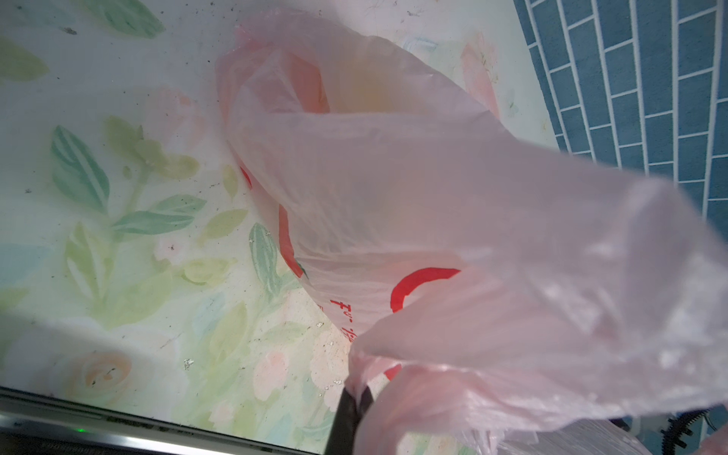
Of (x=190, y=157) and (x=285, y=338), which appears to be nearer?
(x=190, y=157)

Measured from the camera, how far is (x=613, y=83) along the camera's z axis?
491 millimetres

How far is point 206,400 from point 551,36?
74.9 centimetres

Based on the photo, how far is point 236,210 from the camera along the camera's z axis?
8.60 inches

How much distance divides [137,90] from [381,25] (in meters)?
0.251

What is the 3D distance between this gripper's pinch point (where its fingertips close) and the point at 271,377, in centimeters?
18.5

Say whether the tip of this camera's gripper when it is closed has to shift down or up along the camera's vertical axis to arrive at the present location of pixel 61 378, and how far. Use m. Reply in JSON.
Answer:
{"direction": "down", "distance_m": 0.028}

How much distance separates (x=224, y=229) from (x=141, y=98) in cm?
9.9

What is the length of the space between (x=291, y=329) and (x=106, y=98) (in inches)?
8.45

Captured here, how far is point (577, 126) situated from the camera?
58.5cm

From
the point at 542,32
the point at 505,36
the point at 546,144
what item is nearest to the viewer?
the point at 505,36

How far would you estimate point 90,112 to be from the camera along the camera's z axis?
0.165 meters

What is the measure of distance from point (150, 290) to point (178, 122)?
0.119m

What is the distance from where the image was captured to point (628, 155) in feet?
1.901

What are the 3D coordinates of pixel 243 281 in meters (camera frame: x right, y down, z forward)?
(-0.098, 0.027, 0.226)

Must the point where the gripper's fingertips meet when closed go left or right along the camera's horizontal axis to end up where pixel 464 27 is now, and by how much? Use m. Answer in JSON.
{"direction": "right", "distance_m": 0.162}

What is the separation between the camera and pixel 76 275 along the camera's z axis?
0.548ft

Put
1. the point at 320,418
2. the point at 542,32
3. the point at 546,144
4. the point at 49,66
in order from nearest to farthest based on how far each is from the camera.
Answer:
the point at 49,66 → the point at 320,418 → the point at 542,32 → the point at 546,144

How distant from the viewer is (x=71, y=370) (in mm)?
169

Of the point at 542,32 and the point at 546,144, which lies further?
the point at 546,144

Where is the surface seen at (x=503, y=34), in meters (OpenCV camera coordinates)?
(0.254, -0.341, 0.433)

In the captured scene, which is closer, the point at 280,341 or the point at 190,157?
the point at 190,157

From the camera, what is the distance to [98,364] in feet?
0.579

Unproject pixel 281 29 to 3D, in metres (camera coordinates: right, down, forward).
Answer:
(-0.063, -0.176, 0.219)

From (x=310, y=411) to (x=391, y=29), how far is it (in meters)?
0.413

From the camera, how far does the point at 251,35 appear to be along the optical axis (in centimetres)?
21.4

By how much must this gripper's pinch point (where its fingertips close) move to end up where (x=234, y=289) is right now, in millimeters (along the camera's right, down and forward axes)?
(-103, -17, 129)
